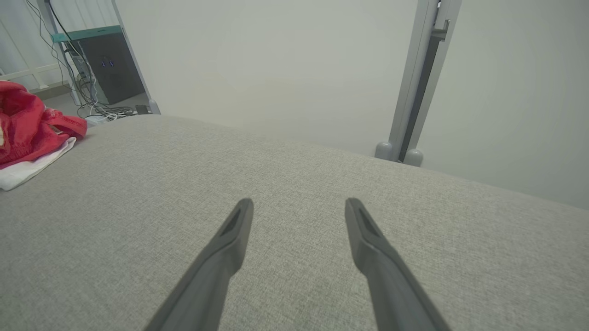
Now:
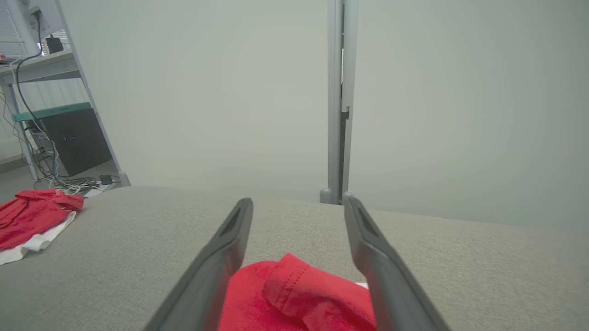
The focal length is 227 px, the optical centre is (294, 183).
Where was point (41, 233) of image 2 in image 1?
[32, 161]
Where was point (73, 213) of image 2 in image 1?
[73, 139]
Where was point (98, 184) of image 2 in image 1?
[134, 113]
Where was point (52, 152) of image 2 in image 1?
[91, 78]
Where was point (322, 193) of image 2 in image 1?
[379, 147]
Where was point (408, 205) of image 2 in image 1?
[498, 178]
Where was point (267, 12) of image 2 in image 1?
out of view
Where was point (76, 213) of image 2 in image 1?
[76, 140]
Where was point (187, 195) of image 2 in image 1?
[209, 130]
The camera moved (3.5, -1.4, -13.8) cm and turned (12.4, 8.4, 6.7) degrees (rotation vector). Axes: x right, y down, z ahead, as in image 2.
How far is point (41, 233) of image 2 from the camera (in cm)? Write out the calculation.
Match in image 1: (32, 161)
Lens distortion: too large to triangulate
Depth by eye ≈ 39.0 cm
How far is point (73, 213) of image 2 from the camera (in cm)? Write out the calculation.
Match in image 1: (73, 139)
Lens distortion: too large to triangulate
Depth by eye ≈ 44.1 cm
